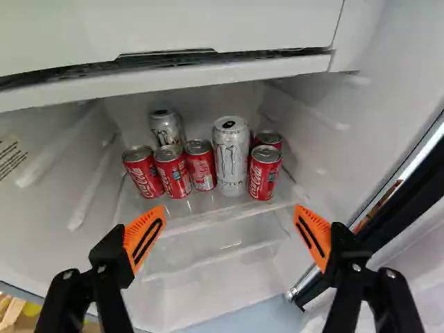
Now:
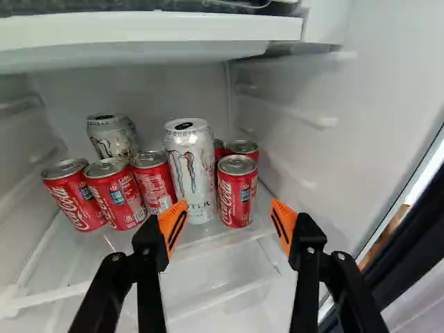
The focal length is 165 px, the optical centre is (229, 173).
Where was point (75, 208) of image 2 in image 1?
[146, 182]
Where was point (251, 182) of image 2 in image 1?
[276, 168]
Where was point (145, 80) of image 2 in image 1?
hidden
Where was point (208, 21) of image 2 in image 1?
[264, 67]
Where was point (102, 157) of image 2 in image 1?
[160, 144]
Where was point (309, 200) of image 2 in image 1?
[319, 183]
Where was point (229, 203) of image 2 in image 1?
[258, 183]
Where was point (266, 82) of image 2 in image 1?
[294, 81]
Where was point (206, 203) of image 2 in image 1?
[240, 182]
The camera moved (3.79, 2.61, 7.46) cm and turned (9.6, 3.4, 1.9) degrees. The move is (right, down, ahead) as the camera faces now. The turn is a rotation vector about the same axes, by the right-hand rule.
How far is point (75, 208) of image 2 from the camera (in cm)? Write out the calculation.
Match in image 1: (146, 182)
Lens distortion: small
With the camera's turn undone = (146, 182) rotated by (-9.6, -3.4, -1.9) degrees = (132, 214)
Shift in x = 132 - 75 = 57 px
Pixels from centre = 132 - 229 = -97 px
Depth = (focal length * move right - pixels from centre * move ahead) / shift = (165 * 3.79 - (-97) * 7.46) / 57 = (625.35 - (-723.62)) / 57 = 1348.97 / 57 = 23.7 cm
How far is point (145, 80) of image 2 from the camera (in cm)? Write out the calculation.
Match in image 1: hidden, so can't triangulate
Estimated depth: about 35.2 cm
